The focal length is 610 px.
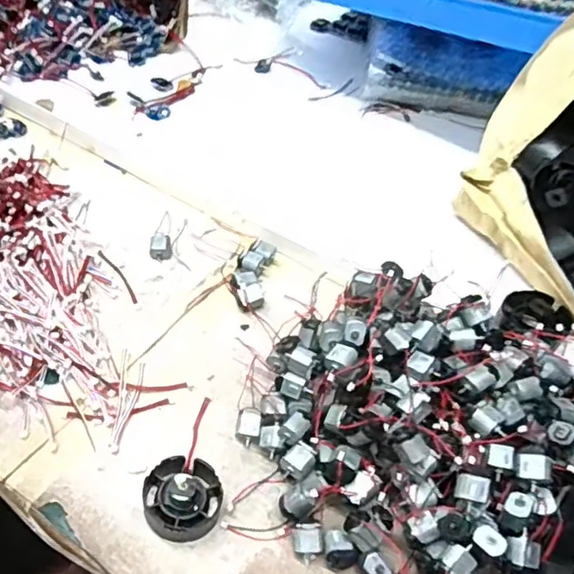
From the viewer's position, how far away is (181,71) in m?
0.746

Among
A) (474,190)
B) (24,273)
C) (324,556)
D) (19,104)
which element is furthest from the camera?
(19,104)

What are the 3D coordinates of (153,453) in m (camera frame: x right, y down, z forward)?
(-0.100, 0.125, 0.428)

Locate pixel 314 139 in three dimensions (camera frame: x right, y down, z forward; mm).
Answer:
(23, -158, 715)

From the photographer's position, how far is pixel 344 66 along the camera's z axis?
2.632 ft

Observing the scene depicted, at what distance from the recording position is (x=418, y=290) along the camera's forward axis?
49.9cm

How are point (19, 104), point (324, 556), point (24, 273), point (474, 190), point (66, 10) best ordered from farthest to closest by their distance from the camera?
point (66, 10) → point (19, 104) → point (474, 190) → point (24, 273) → point (324, 556)

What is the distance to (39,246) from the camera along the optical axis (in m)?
0.529

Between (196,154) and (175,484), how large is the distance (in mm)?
401

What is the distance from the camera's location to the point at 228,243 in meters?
0.586

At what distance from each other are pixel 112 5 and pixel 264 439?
61.4cm

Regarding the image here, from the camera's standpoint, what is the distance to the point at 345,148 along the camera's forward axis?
71.2 cm

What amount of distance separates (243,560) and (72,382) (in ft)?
0.625

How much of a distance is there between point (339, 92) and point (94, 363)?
45.8 cm

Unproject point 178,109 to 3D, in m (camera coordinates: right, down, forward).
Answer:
(-0.127, -0.193, 0.697)

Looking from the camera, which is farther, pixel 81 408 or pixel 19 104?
pixel 19 104

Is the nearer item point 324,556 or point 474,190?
point 324,556

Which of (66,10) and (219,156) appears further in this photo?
(66,10)

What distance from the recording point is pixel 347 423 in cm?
40.1

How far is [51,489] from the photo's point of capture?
1.281ft

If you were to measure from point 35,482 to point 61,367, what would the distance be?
9.9cm

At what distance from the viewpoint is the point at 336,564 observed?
15.17 inches

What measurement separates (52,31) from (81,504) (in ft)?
1.940
